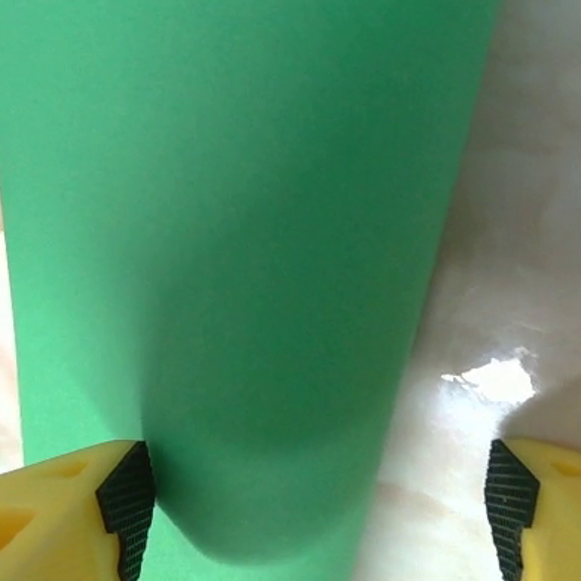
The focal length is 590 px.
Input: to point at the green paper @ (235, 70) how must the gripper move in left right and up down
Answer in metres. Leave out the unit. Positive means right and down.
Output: -0.013, -0.058
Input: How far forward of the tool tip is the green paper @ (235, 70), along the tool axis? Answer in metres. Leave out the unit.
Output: 0.021
